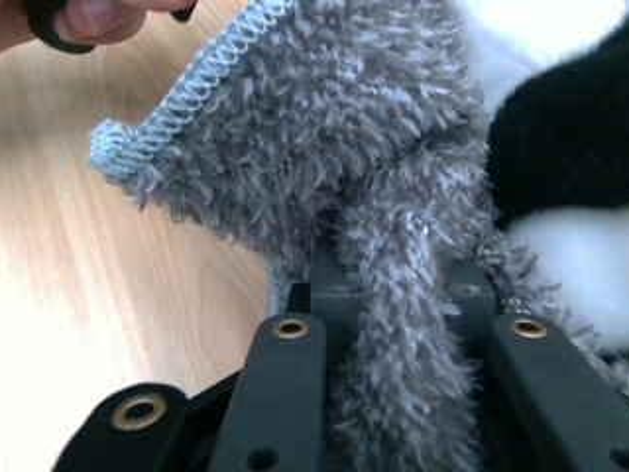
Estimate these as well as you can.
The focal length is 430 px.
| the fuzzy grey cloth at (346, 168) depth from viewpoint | 0.091m |
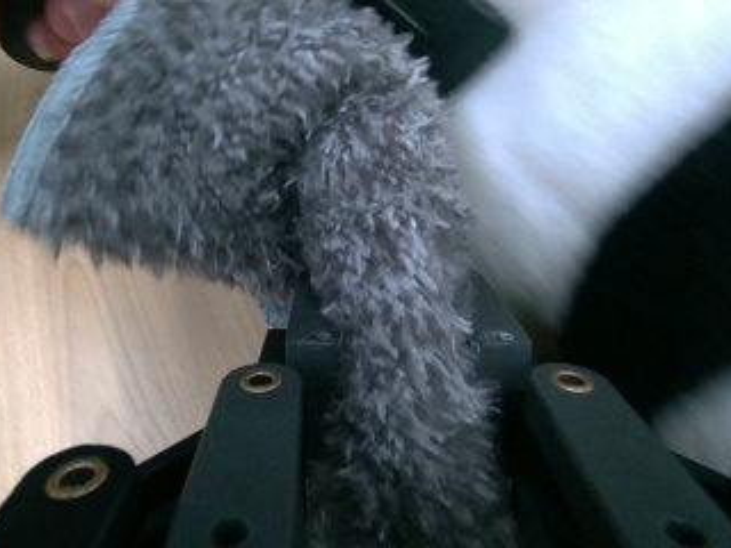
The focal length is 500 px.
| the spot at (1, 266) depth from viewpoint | 0.177m |
